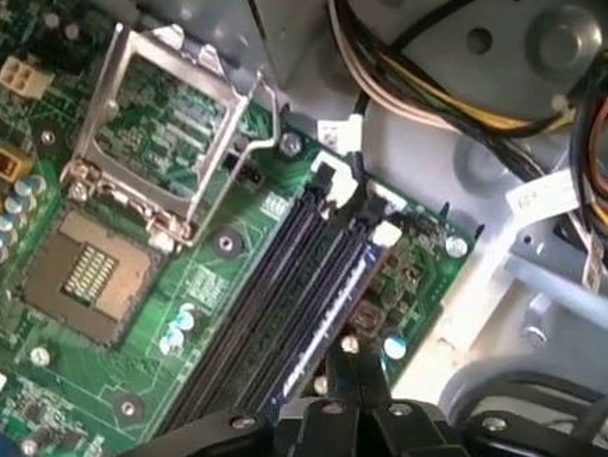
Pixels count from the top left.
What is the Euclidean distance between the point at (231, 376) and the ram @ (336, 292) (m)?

0.050 m.

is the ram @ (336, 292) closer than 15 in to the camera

Yes.

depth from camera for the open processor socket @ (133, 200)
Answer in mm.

195 mm.

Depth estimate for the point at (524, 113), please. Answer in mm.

207 mm.

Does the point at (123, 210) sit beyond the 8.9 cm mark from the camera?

Yes.

